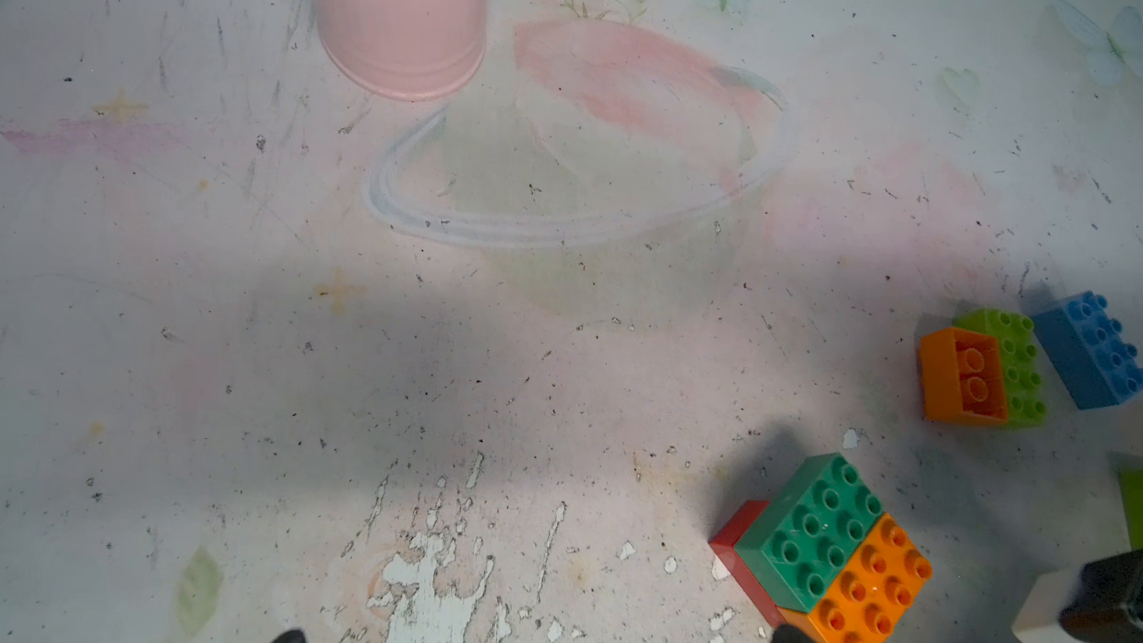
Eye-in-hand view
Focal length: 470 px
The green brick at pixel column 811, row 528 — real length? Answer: 65 millimeters.
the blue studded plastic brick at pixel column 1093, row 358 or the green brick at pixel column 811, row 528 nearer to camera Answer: The green brick.
